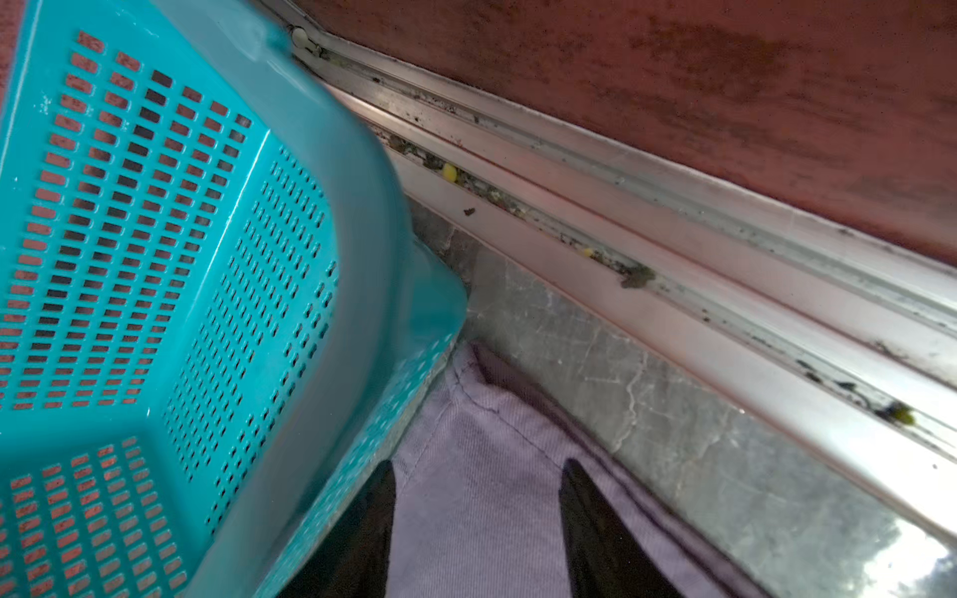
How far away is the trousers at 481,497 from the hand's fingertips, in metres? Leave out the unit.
0.073

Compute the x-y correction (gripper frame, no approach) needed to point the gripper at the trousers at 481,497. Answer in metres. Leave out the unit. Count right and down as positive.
[0.006, 0.062]

